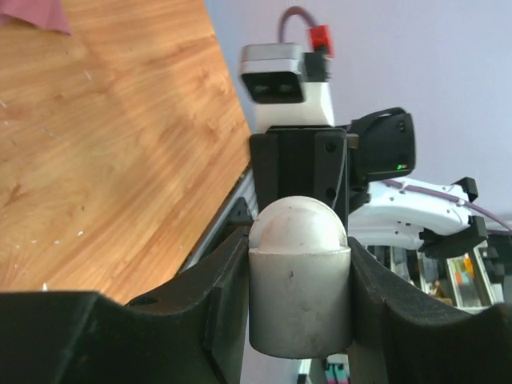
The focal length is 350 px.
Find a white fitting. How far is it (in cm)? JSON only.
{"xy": [299, 251], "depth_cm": 10.7}
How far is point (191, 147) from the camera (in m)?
0.559
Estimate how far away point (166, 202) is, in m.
0.482
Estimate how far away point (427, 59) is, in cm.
68.9
